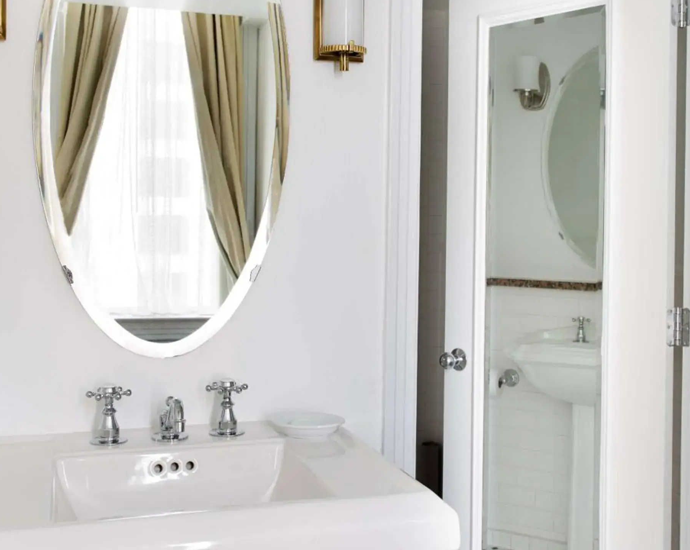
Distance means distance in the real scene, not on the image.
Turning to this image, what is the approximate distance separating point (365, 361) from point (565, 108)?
96 cm

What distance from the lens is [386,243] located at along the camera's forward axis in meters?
1.92

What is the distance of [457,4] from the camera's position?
2.51 m

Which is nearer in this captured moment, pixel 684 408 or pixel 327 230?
pixel 327 230

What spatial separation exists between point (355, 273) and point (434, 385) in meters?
2.24

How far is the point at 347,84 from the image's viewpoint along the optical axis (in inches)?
74.1

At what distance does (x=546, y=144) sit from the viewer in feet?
7.88

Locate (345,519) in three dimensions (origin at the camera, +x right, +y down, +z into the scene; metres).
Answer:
(0.00, 0.36, 1.33)

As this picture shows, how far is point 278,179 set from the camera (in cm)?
184

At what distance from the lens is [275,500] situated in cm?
158

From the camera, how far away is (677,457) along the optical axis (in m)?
2.39

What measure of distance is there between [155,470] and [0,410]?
13.0 inches

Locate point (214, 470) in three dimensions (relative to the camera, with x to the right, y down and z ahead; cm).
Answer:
(-24, 36, 167)

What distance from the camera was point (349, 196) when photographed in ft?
6.23

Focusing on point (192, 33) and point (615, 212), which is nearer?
point (192, 33)

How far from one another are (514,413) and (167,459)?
45.8 inches

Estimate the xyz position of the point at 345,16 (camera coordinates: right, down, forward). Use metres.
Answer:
(0.00, -0.54, 1.80)

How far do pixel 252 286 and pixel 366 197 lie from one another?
32 cm

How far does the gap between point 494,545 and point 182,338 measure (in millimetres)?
1214

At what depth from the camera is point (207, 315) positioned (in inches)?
71.2

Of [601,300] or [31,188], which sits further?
[601,300]
